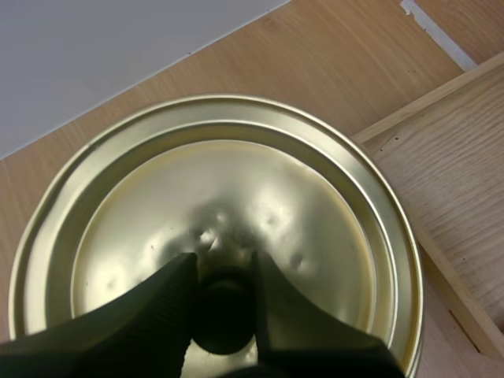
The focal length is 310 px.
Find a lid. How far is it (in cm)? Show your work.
Pixel: (221, 177)
Opposite edges: (38, 208), (414, 243)
Span in pixels = √((414 − 38)² + (243 − 208)²) = 378 px
Real span ≈ 16.8 cm
Depth = focal length × real span ÷ span in pixels = 310 × 16.8 ÷ 378 = 13.8 cm
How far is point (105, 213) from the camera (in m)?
0.143
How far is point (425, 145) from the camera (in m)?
0.223
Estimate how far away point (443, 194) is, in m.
0.213
